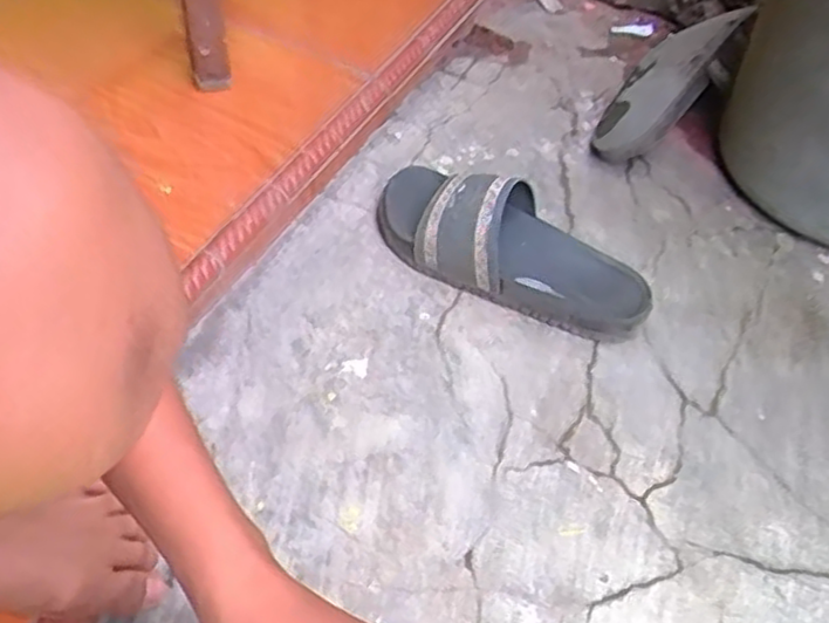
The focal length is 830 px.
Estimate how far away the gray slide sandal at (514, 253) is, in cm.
74.9
